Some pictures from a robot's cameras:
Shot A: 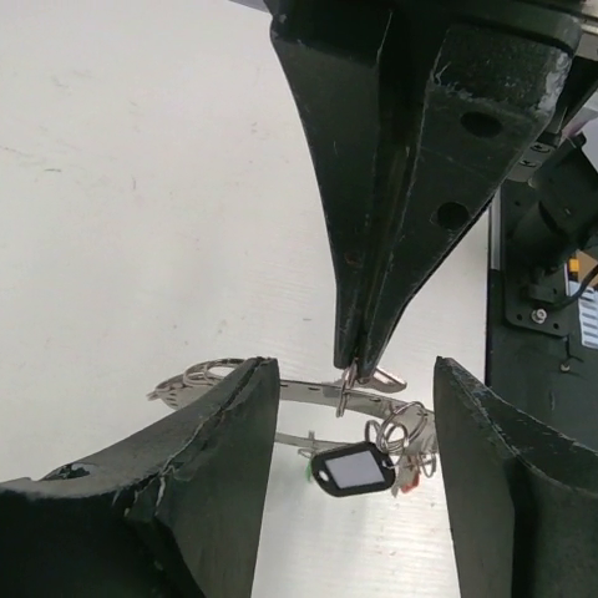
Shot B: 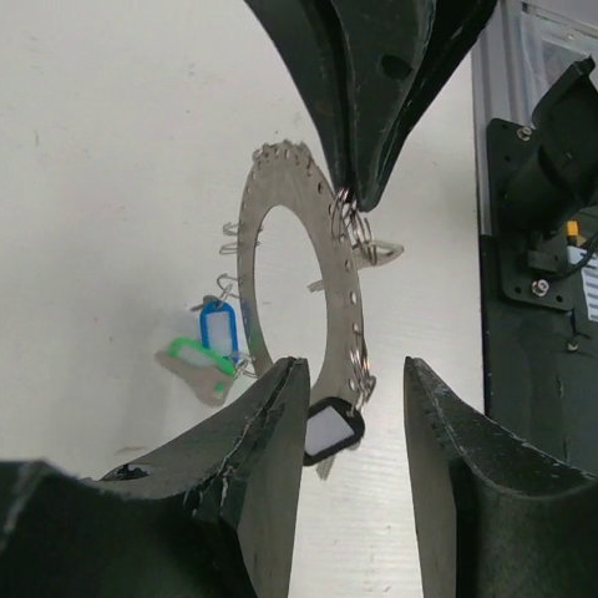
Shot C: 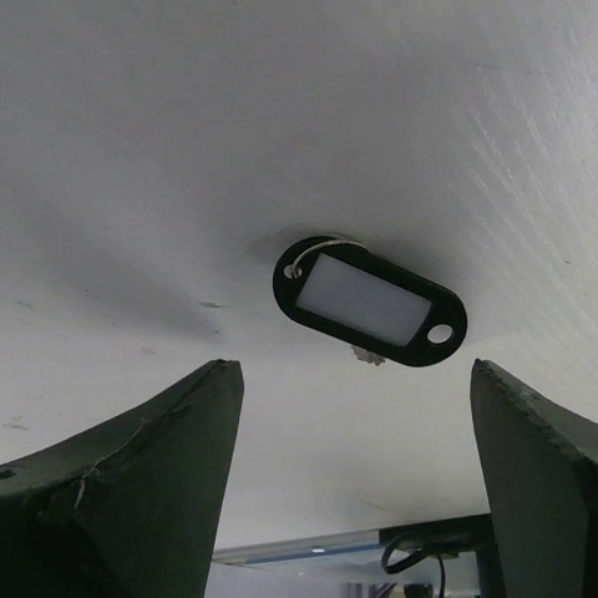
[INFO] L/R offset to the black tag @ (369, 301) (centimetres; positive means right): 0.4
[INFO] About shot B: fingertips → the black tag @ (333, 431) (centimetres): 6.2
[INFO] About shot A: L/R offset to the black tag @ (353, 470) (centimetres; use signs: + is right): -0.1
